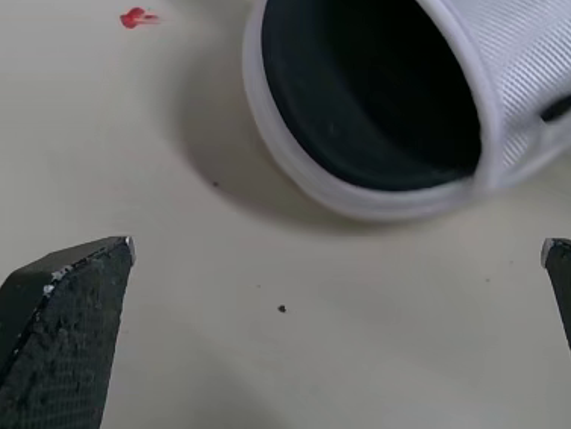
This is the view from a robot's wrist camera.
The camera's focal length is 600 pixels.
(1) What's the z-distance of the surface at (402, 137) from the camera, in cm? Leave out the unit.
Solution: 16.1
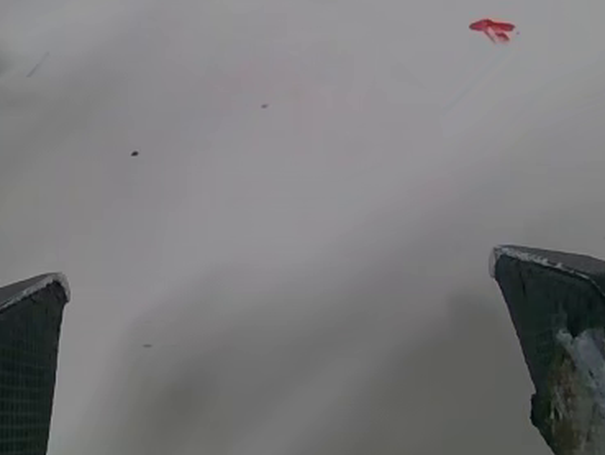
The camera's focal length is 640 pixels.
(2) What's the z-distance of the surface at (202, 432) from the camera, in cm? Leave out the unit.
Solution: 12.5
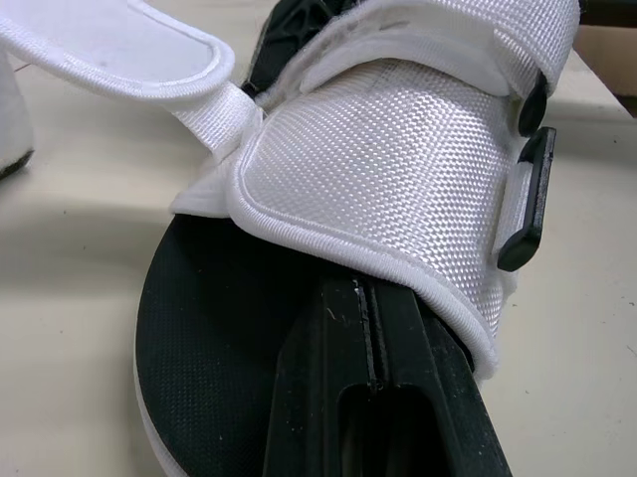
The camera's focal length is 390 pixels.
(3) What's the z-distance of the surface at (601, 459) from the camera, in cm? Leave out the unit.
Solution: 9.5
